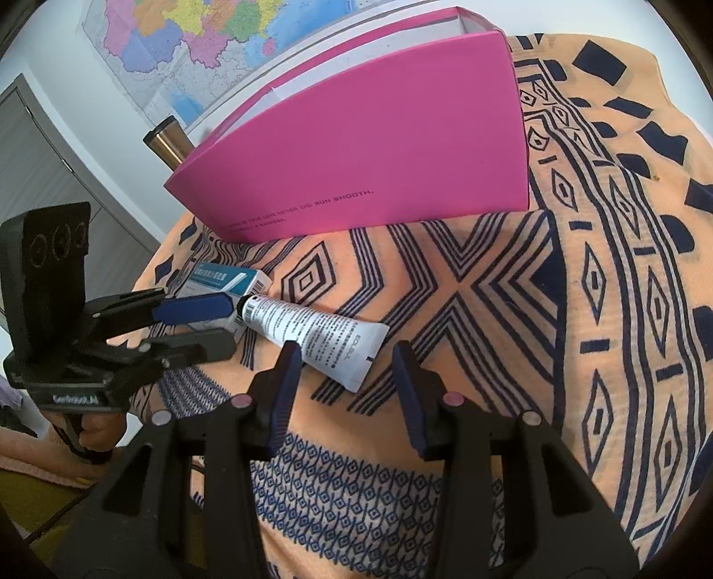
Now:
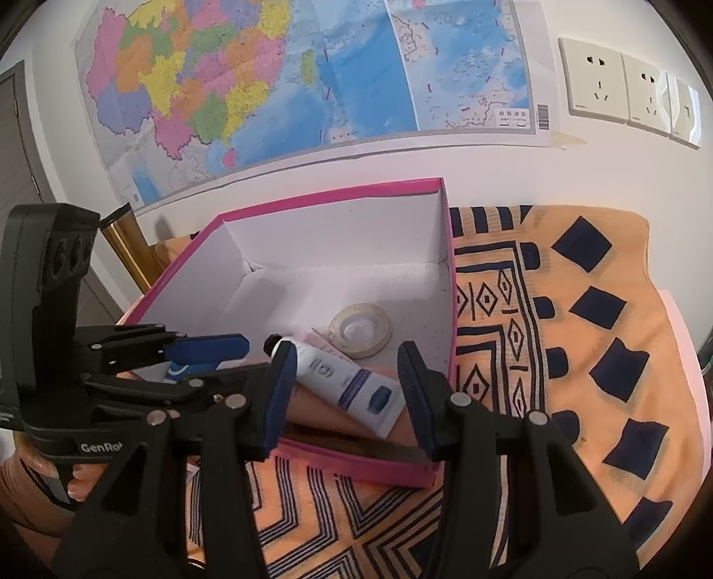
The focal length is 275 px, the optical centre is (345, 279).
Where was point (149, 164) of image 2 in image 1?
[187, 83]
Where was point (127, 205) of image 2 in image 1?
[171, 117]
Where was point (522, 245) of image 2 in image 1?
[546, 62]
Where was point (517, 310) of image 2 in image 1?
[556, 102]
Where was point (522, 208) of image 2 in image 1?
[536, 35]
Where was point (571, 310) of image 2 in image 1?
[606, 105]
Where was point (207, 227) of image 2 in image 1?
[258, 92]
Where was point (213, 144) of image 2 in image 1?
[251, 40]
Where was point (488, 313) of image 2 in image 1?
[530, 105]
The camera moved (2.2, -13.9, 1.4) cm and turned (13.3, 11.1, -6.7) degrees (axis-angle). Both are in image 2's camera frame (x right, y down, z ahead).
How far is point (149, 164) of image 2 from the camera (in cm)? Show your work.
Same point in image 1: (187, 83)
Lens distortion: too large to triangulate
Estimated depth ≈ 42.6 cm
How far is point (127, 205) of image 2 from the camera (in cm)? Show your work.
Same point in image 1: (171, 117)
Lens distortion: too large to triangulate
Estimated depth ≈ 38.8 cm
